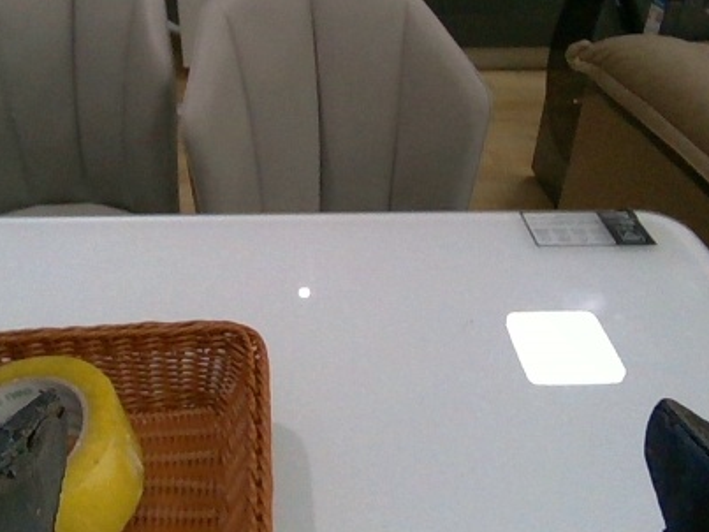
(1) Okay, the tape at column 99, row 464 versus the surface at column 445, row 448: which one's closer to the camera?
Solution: I'd say the tape at column 99, row 464.
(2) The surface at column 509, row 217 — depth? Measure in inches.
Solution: It's 33.9 inches away.
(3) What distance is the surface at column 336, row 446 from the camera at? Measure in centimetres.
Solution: I'd estimate 52.7 centimetres.
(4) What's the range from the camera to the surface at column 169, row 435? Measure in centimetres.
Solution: The depth is 50.0 centimetres.
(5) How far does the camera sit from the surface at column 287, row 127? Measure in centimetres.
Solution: 102.2 centimetres or so.
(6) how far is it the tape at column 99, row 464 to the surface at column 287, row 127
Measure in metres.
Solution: Estimated: 0.725 metres.
